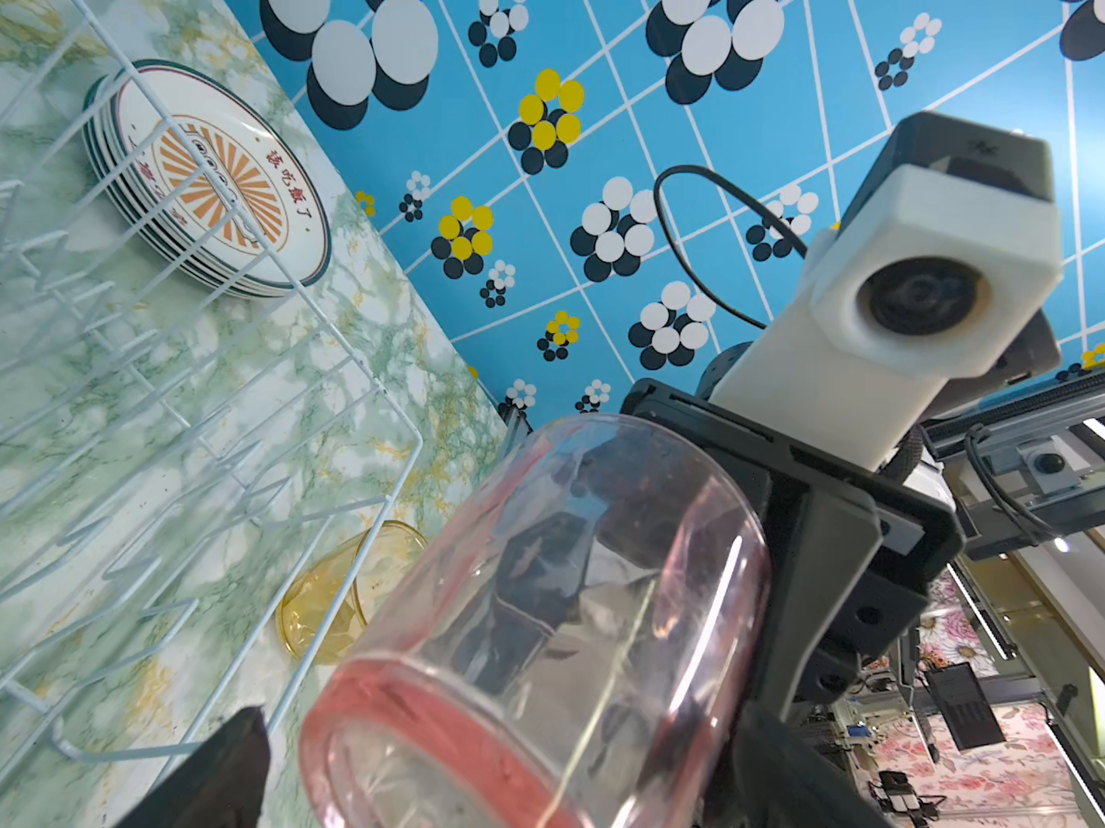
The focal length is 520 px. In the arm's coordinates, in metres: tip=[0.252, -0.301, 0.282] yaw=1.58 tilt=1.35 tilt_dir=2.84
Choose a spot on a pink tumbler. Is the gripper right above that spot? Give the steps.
Pink tumbler: pixel (516, 729)
Spot straight below the gripper: (495, 733)
Error right in the image ≈ -0.011 m, after correcting for the viewing angle (in raw pixels, the point is right of the landing spot)
Error up in the image ≈ -0.004 m
Image right, in the arm's axes = (cos(yaw), sin(yaw)) = (cos(1.58), sin(1.58)) = (-0.009, 1.000)
Image up, in the arm's axes = (-sin(yaw), cos(yaw)) = (-1.000, -0.009)
Move = error right × image right + error up × image up = -0.011 × (-0.009, 1.000) + (-0.004) × (-1.000, -0.009) = (0.004, -0.011) m
Goal = tip + move = (0.252, -0.301) + (0.004, -0.011) = (0.256, -0.312) m
Length of the move = √(0.004² + (-0.011)²) = 0.012 m
Lined up (within 0.02 m)? 0.012 < 0.02, so yes
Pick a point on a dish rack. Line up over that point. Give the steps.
Dish rack: pixel (50, 454)
Spot straight below the gripper: (495, 733)
Error right in the image ≈ -0.051 m
Error up in the image ≈ 0.157 m
Image right, in the arm's axes = (cos(yaw), sin(yaw)) = (cos(1.58), sin(1.58)) = (-0.009, 1.000)
Image up, in the arm's axes = (-sin(yaw), cos(yaw)) = (-1.000, -0.009)
Move = error right × image right + error up × image up = -0.051 × (-0.009, 1.000) + 0.157 × (-1.000, -0.009) = (-0.157, -0.052) m
Goal = tip + move = (0.252, -0.301) + (-0.157, -0.052) = (0.095, -0.353) m
Length of the move = √((-0.157)² + (-0.052)²) = 0.165 m
Already lined up (within 0.02 m)? 0.165 ≥ 0.02, so no
